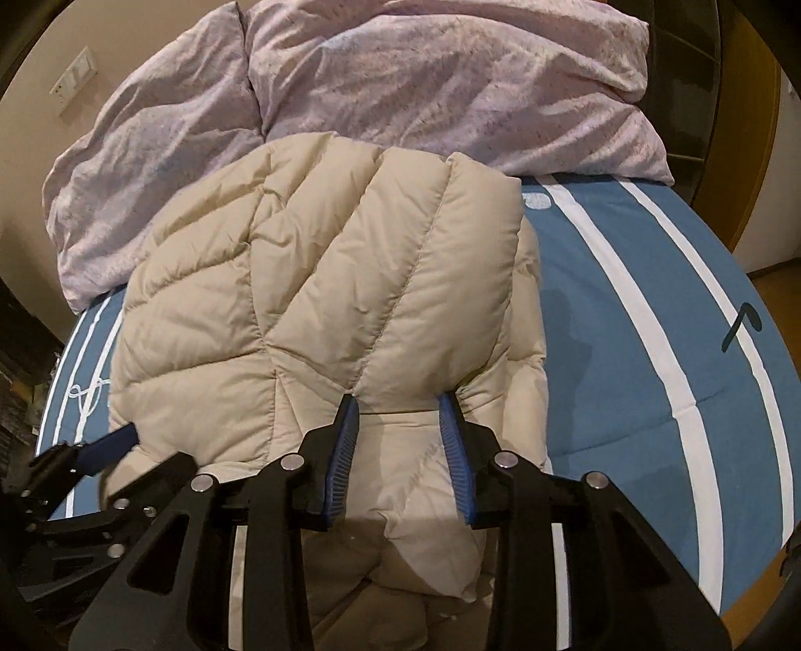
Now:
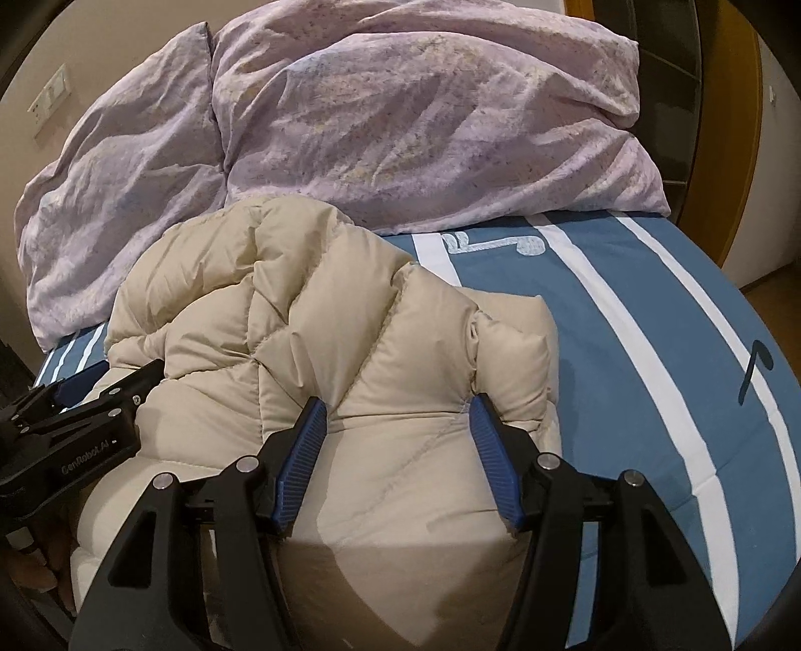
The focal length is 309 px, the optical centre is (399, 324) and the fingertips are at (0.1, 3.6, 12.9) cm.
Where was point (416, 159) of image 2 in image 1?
[438, 125]
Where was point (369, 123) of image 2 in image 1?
[397, 93]
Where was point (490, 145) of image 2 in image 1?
[502, 114]
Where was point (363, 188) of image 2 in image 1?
[392, 148]
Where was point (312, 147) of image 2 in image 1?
[346, 113]
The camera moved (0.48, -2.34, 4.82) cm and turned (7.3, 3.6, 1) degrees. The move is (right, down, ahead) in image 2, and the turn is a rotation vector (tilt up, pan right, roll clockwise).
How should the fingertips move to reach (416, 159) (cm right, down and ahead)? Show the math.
In image 1: (438, 125)
Lens distortion: too large to triangulate
Estimated depth ≈ 26.9 cm
Right of the camera ≈ 1.7 cm
Down from the camera ≈ -15.9 cm
Offset = (right, down, depth) − fingertips = (1.7, -15.9, 26.9) − (0.1, 3.6, 12.9) = (1.6, -19.5, 14.0) cm
Between the fingers? no
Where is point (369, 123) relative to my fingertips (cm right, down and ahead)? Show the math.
In image 1: (397, 93)
Lens distortion: too large to triangulate
Estimated depth ≈ 24.7 cm
Right of the camera ≈ -2.9 cm
Down from the camera ≈ -19.1 cm
Offset = (right, down, depth) − fingertips = (-2.9, -19.1, 24.7) − (0.1, 3.6, 12.9) = (-3.0, -22.7, 11.8) cm
Between the fingers? no
